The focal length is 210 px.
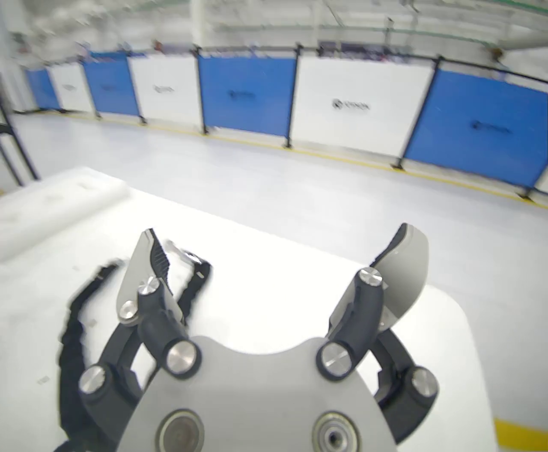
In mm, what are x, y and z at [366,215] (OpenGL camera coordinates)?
(820, 39, -1604)

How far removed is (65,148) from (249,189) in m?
2.568

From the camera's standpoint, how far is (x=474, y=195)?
197.0cm

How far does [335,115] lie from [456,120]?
4.232ft

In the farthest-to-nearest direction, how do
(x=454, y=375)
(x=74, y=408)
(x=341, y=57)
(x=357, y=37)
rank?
(x=357, y=37), (x=341, y=57), (x=454, y=375), (x=74, y=408)

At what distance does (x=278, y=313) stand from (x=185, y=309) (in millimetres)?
141

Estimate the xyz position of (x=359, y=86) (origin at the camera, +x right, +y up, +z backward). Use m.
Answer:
(1.093, 1.517, -2.216)

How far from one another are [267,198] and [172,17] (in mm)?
4480

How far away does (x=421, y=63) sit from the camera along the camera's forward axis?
1.959 metres

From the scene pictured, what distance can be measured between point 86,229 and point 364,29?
3950mm

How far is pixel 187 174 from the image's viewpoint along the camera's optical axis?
2.065 metres

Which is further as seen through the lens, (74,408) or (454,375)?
(454,375)

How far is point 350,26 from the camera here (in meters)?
2.672

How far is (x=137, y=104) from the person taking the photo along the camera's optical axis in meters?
3.309

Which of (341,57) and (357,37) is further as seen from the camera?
(357,37)

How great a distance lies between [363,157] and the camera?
2.666 meters

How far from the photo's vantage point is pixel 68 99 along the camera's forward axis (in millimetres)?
3705

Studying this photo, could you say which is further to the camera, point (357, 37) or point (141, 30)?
point (141, 30)

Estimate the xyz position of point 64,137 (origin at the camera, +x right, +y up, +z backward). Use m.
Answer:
(-2.933, 1.236, -2.893)

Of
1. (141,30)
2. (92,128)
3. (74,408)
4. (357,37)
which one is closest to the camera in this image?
(74,408)

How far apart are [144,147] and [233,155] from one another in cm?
118.0

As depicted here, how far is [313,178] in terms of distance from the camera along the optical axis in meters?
2.097

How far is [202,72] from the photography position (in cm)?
276.3
